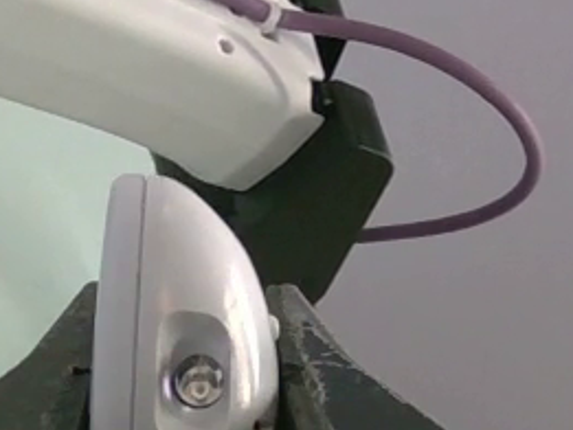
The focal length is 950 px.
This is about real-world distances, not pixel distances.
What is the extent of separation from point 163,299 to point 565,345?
0.819 meters

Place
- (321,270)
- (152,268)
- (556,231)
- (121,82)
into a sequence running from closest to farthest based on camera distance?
(152,268), (121,82), (321,270), (556,231)

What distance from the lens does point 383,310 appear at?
90.3cm

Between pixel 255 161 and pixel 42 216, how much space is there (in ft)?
1.336

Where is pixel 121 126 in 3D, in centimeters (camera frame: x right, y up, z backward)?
(-5.4, 2.9, -30.3)

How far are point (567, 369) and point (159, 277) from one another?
0.823 meters

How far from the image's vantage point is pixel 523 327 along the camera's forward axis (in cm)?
87.0

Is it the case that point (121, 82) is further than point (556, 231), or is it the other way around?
point (556, 231)

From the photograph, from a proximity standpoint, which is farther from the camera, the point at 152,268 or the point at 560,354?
the point at 560,354

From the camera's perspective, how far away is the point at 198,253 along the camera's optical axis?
0.097 meters

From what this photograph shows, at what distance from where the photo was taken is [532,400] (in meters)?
0.875

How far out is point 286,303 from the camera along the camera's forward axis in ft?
0.460

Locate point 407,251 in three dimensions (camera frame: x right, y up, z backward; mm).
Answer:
(110, -33, -892)

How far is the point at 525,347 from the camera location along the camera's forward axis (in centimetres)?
87.2

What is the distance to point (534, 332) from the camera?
0.868 meters

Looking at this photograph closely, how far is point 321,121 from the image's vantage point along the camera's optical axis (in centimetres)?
31.9

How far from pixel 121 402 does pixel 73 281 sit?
2.053ft

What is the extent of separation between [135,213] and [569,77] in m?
0.798

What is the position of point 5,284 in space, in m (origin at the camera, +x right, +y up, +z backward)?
(-0.188, -0.046, -0.616)

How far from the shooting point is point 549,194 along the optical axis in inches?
33.66

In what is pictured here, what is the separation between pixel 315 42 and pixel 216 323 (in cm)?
25.9

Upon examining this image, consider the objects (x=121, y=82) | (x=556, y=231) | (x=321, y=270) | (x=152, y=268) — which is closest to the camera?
(x=152, y=268)
